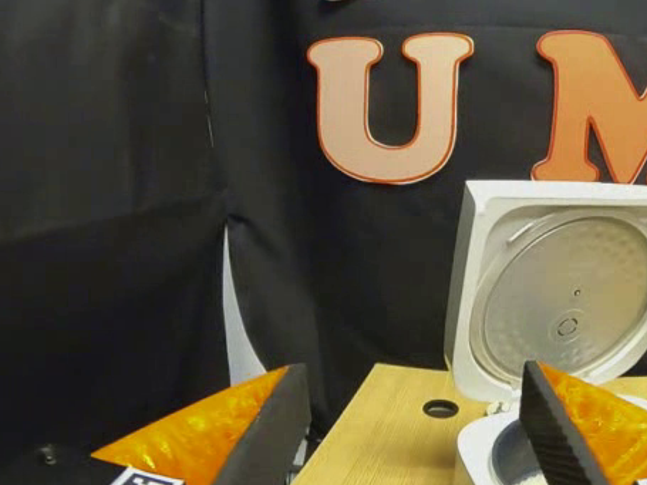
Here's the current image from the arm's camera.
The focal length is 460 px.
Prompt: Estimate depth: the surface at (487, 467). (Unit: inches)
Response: 13 in

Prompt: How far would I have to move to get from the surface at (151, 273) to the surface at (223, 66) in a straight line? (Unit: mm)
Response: 527 mm

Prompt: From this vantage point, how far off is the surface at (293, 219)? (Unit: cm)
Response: 101 cm

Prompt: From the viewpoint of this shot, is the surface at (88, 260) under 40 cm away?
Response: no

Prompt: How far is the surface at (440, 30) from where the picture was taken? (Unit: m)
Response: 0.72 m

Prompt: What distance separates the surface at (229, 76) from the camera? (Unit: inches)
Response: 37 in

